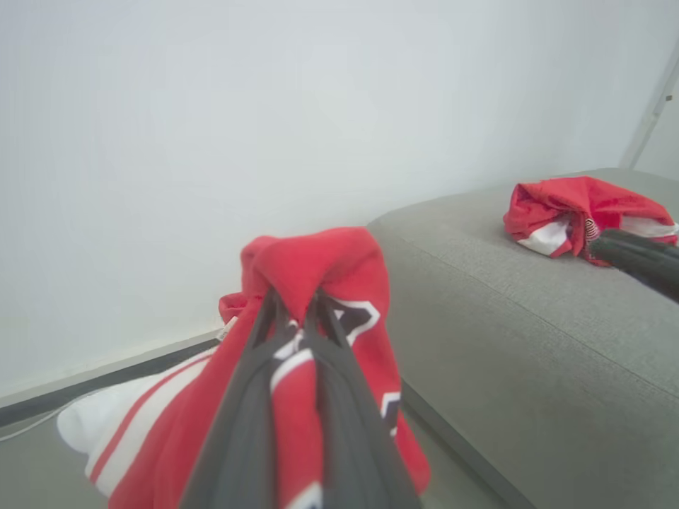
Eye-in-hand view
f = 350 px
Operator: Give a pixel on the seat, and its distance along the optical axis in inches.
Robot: column 521, row 319, 17 inches
